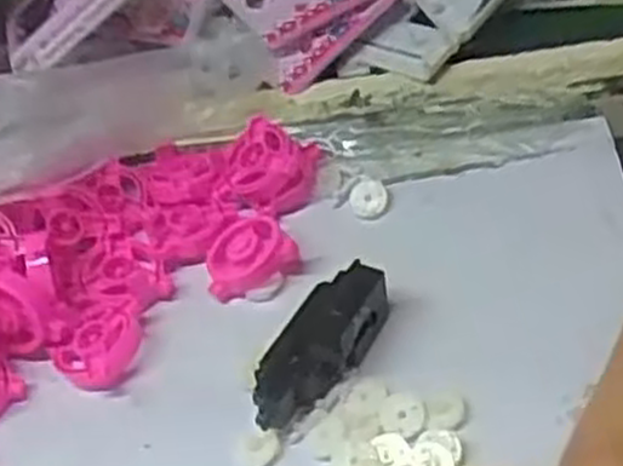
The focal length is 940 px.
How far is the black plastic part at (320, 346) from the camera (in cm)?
48.6
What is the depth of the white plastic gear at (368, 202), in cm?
56.3
